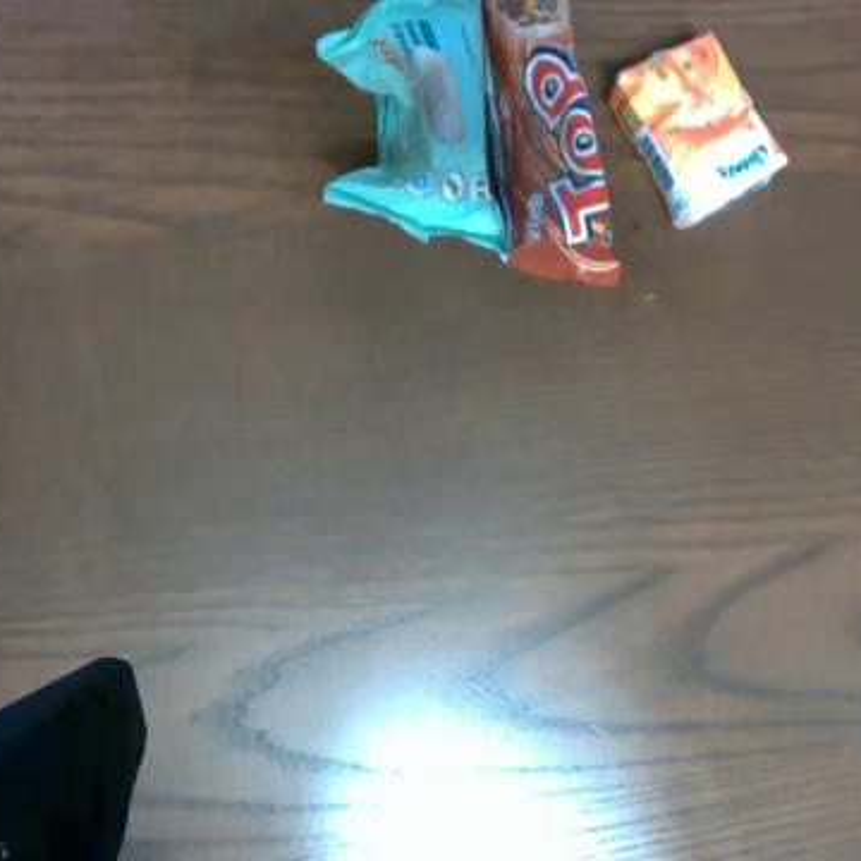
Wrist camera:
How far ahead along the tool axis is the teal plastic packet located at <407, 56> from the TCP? The teal plastic packet located at <407, 56>: 28cm.
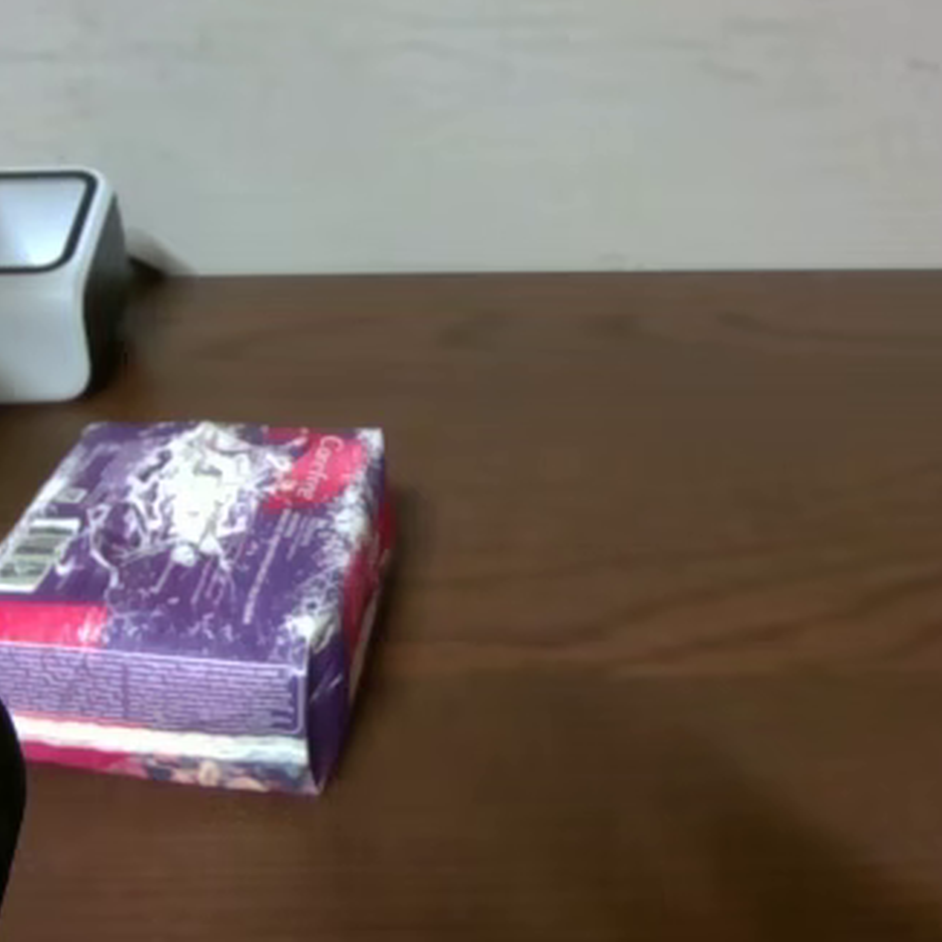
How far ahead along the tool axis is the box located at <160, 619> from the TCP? The box located at <160, 619>: 14cm.
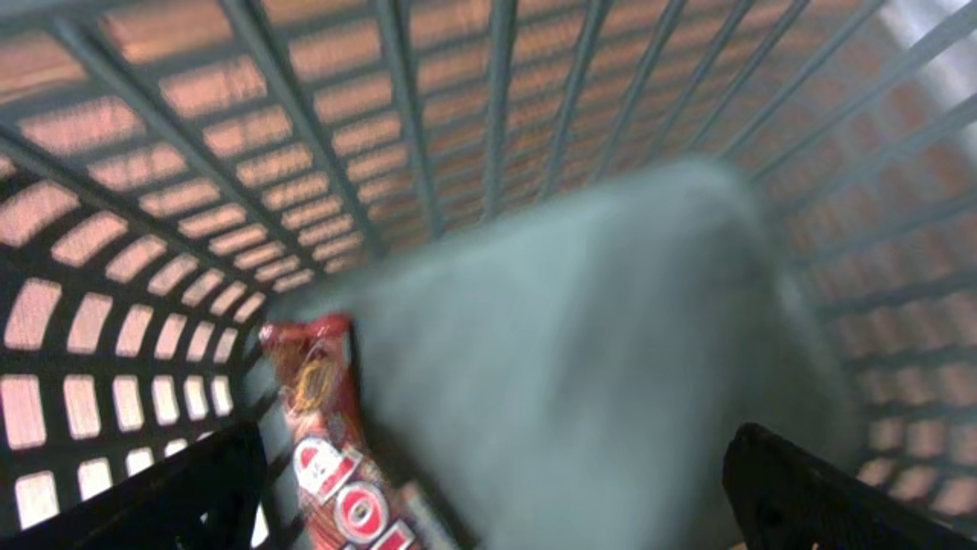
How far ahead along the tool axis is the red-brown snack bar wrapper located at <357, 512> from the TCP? The red-brown snack bar wrapper located at <357, 512>: 11cm.
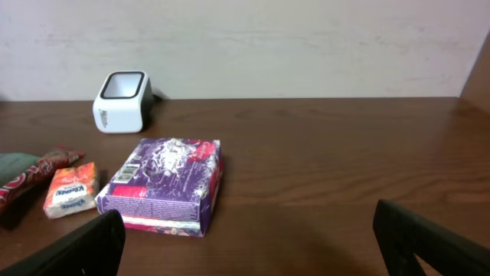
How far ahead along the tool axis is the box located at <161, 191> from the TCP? The box located at <161, 191>: 14cm.
